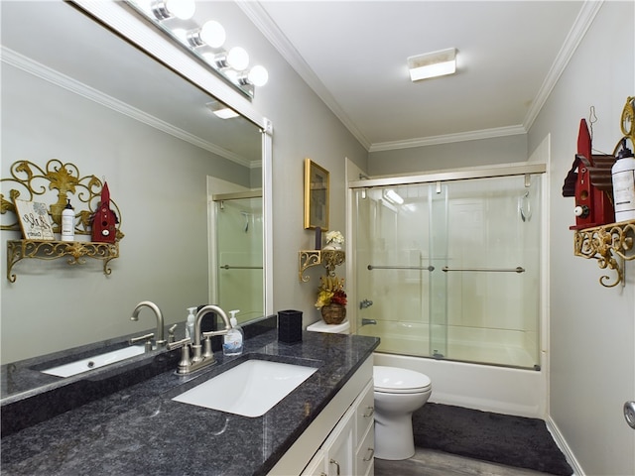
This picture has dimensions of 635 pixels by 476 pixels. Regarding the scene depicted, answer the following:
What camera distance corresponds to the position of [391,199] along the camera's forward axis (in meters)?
3.25

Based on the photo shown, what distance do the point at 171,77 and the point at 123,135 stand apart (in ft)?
1.16

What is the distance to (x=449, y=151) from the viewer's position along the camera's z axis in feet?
11.7

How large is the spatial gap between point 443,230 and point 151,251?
99.3 inches

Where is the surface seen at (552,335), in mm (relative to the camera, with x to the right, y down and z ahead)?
(1619, 674, 2346)

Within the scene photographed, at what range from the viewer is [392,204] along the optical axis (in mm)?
3266

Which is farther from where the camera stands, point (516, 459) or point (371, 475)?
point (516, 459)

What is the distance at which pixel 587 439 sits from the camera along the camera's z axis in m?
1.67

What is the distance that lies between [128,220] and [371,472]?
4.95 feet

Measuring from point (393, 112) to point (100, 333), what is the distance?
272 cm

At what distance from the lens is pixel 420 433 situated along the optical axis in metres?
2.19

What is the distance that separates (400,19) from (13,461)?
86.4 inches

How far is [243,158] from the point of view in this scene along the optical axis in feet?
5.37

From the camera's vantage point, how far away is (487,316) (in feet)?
10.1

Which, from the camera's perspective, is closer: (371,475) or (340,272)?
(371,475)

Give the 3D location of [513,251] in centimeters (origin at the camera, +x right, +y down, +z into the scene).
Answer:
(167, 11, 290)

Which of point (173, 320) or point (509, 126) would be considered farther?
point (509, 126)

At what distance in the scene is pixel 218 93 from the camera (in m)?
1.46

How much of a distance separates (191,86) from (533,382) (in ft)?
9.36

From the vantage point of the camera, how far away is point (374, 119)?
3102 mm

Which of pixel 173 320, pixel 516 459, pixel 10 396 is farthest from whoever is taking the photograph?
pixel 516 459

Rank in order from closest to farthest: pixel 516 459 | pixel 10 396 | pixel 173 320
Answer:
pixel 10 396
pixel 173 320
pixel 516 459

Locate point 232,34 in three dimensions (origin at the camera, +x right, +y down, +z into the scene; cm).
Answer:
(-39, -95, 158)
